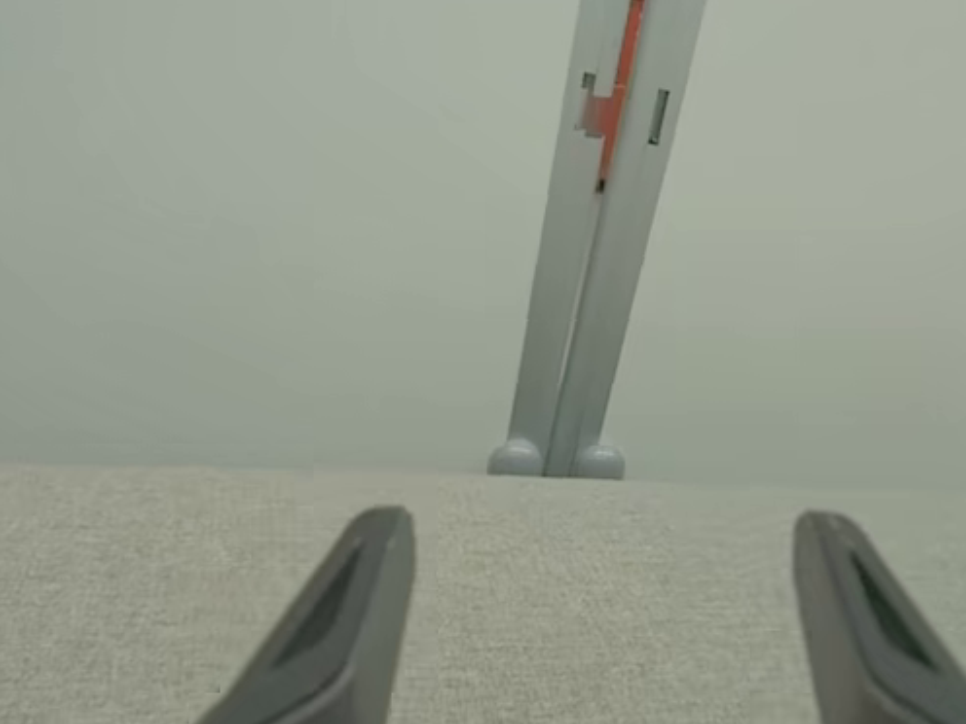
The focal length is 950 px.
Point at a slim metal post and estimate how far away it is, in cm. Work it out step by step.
Position in the image: (618, 218)
Endpoints: (556, 135), (669, 157)
Span in pixels = √((669 - 556)² + (157 - 135)²) = 115 px
Physical span ≈ 7.8 cm
Distance from the camera = focal length · physical span / span in pixels = 950 · 7.8 / 115 = 64.4 cm
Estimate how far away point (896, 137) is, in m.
0.671
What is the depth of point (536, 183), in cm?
63.1
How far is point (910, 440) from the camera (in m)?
0.811
